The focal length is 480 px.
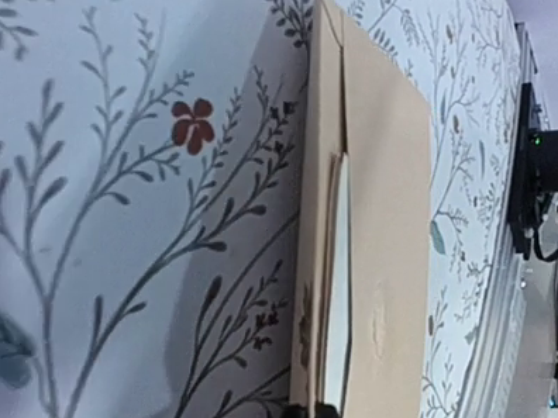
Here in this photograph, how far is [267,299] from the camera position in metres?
0.131

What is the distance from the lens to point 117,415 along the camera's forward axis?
0.091 meters

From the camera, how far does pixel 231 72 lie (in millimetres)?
121

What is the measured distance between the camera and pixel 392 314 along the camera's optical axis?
0.171m

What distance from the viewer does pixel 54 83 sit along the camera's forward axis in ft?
0.271

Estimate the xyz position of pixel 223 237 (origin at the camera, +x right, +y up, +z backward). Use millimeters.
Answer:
(-14, -7, -118)

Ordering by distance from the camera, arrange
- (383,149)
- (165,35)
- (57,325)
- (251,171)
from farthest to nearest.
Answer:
1. (383,149)
2. (251,171)
3. (165,35)
4. (57,325)

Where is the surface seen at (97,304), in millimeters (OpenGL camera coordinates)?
(-36, -19, -90)

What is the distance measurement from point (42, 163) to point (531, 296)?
50.4 centimetres

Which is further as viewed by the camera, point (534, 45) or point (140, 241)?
point (534, 45)

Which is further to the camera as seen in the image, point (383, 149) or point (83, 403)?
point (383, 149)

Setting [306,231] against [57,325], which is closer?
[57,325]

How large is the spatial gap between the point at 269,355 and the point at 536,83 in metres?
0.573

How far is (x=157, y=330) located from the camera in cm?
10.1

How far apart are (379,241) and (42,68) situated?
12.1 centimetres

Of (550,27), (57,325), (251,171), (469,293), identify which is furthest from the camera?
(550,27)

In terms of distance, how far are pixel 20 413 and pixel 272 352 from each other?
0.239ft

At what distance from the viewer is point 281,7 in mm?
138

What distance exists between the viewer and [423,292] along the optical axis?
19.4 centimetres

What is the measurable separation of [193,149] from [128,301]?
0.038 m

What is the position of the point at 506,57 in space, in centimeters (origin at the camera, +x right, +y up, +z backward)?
(21.6, 14.4, -40.6)

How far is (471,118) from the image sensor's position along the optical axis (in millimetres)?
293

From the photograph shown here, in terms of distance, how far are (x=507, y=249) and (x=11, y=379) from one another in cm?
37.9
